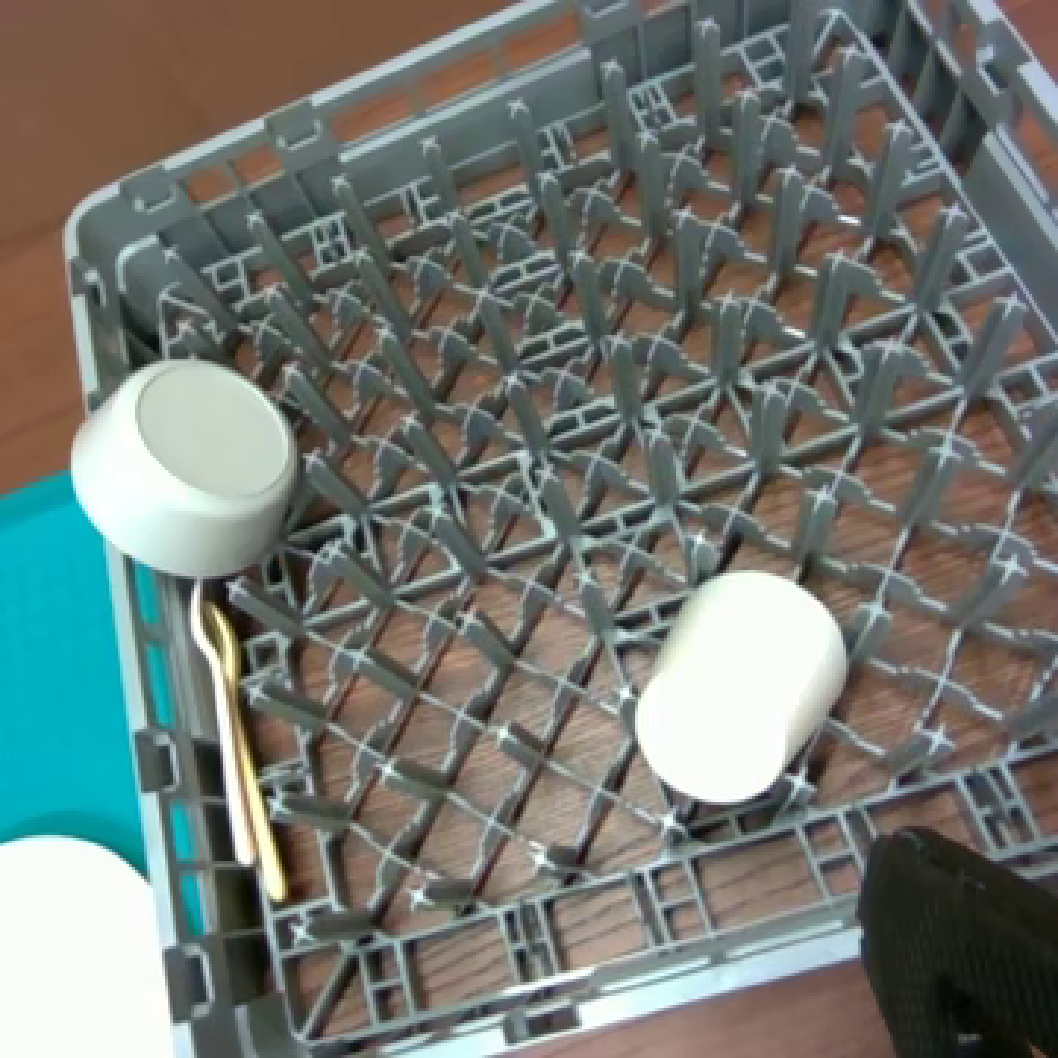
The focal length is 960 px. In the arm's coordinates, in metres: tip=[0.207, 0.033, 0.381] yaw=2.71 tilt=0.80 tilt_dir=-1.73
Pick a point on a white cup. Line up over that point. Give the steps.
White cup: at (747, 680)
Spot straight below the gripper: (631, 864)
Error right in the picture: about 0.052 m
Error up in the picture: about 0.065 m
Picture right, in the arm's axes = (cos(yaw), sin(yaw)) = (cos(2.71), sin(2.71)) = (-0.908, 0.418)
Picture up, in the arm's axes = (-sin(yaw), cos(yaw)) = (-0.418, -0.908)
Move = error right * picture right + error up * picture up = 0.052 * (-0.908, 0.418) + 0.065 * (-0.418, -0.908) = (-0.074, -0.037) m
New position = tip + move = (0.207, 0.033) + (-0.074, -0.037) = (0.133, -0.004) m
Distance to move = sqrt((-0.074)^2 + (-0.037)^2) = 0.083 m
Already lined up (within 0.02 m)? 0.083 >= 0.02, so no
